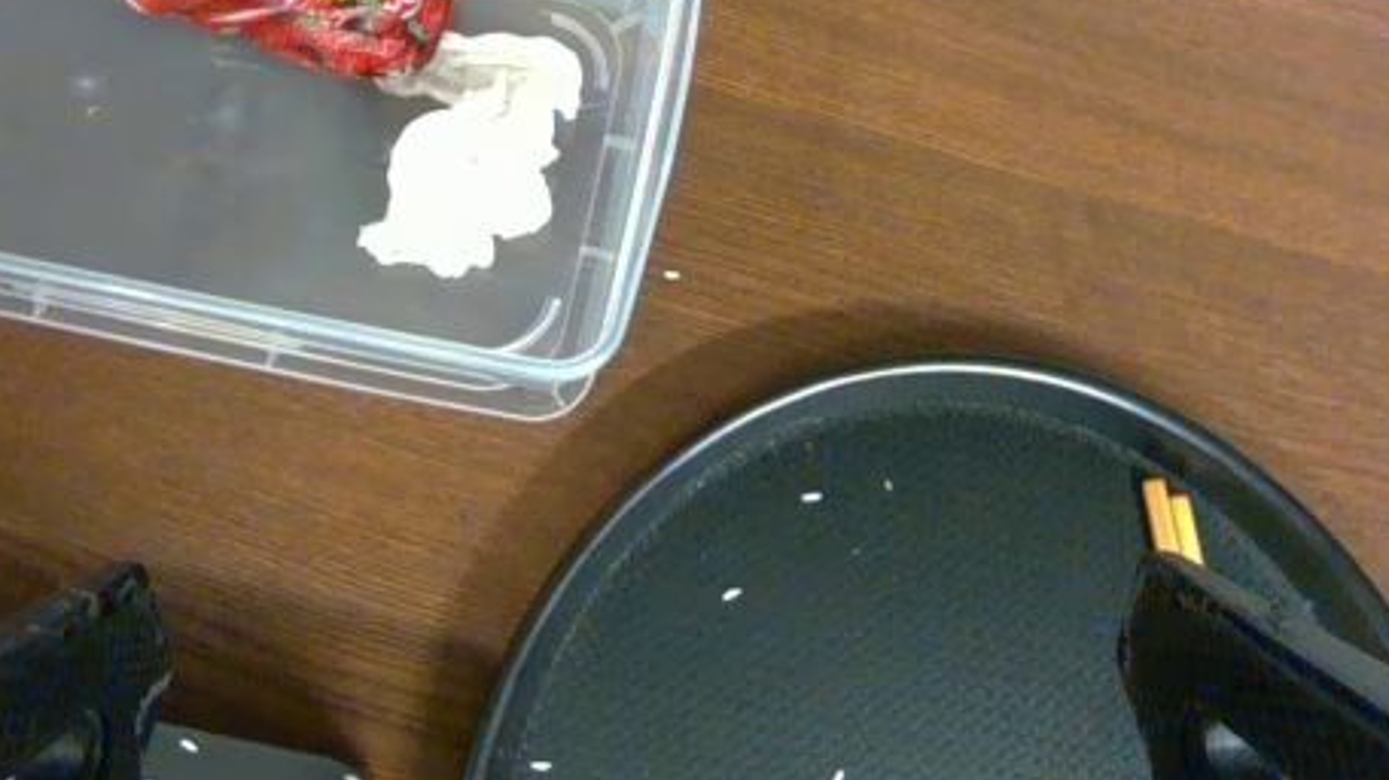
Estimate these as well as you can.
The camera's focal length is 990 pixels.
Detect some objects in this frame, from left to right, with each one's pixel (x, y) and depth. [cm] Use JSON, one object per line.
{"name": "crumpled white tissue", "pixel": [464, 175], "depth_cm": 36.2}
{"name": "small yellow stick", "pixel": [1155, 498], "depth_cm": 38.4}

